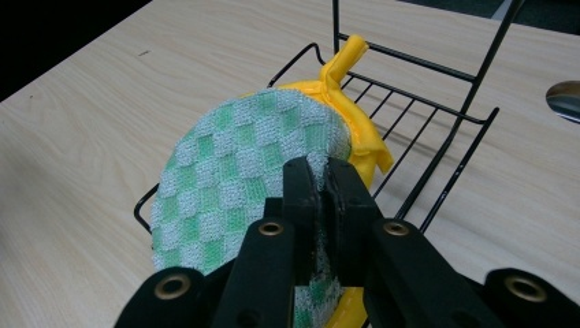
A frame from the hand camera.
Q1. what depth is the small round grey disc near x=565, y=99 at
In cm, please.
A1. about 24.6 cm

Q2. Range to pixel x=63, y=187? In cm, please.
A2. about 27.9 cm

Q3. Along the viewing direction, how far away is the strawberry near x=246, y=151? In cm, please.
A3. no strawberry visible

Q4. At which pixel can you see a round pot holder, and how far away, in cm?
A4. x=240, y=185, 12.8 cm

